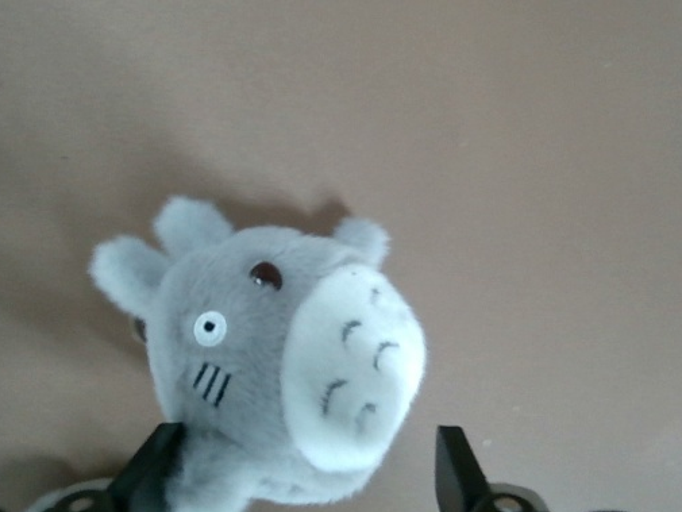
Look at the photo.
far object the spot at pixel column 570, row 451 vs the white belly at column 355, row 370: the spot at pixel column 570, row 451
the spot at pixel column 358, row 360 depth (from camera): 5.6 inches
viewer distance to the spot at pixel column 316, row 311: 5.4 inches
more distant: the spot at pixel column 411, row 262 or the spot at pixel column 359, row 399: the spot at pixel column 411, row 262
